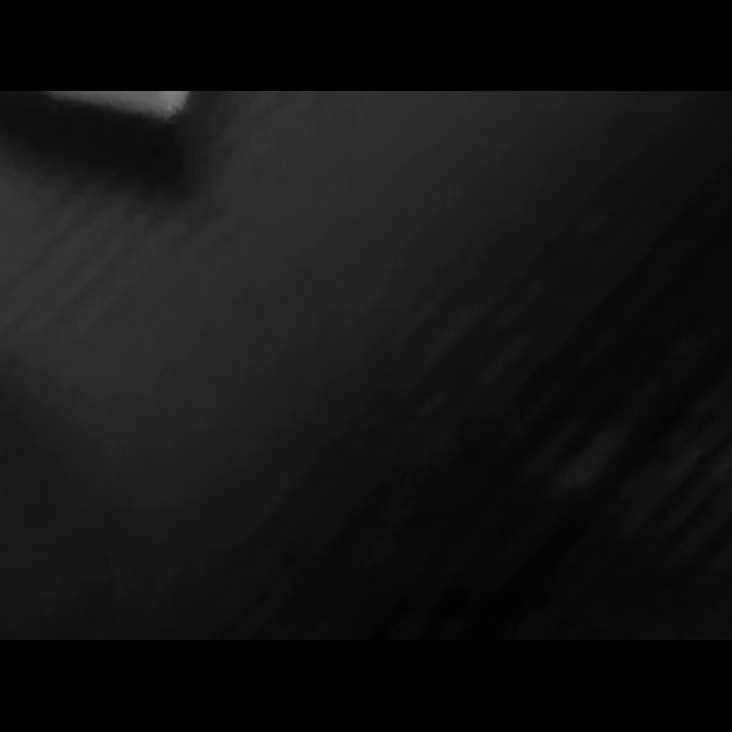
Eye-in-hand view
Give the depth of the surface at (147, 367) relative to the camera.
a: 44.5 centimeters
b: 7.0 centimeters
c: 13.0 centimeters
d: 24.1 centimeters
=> d: 24.1 centimeters
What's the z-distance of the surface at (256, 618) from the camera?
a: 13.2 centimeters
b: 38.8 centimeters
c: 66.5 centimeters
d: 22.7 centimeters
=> d: 22.7 centimeters
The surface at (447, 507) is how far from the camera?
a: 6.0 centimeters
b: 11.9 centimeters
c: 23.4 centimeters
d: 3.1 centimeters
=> c: 23.4 centimeters
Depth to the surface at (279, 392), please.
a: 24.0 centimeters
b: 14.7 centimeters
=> a: 24.0 centimeters
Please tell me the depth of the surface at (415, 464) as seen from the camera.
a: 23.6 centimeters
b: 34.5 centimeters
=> a: 23.6 centimeters
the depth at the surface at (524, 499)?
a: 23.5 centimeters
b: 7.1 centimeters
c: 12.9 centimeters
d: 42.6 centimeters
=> a: 23.5 centimeters
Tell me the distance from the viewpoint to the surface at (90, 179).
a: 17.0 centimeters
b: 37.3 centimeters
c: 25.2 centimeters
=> c: 25.2 centimeters
